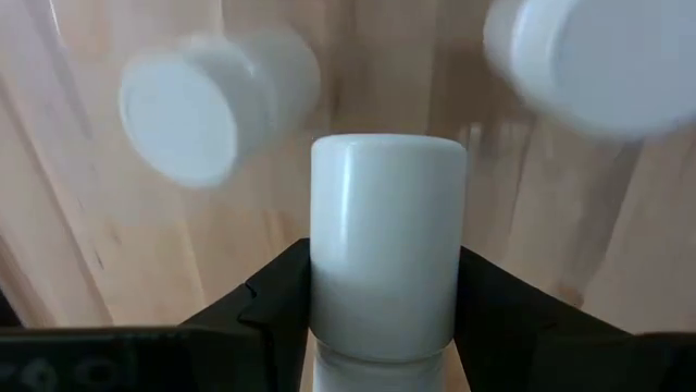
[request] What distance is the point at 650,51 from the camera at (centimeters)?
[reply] approx. 6.5 cm
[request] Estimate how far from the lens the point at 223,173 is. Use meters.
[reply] approx. 0.101 m
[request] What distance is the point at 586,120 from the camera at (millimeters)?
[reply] approx. 74 mm
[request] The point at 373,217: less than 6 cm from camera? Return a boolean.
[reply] false
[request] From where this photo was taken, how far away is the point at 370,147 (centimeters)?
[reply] approx. 7.7 cm
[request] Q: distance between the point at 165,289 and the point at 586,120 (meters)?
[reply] approx. 0.257 m
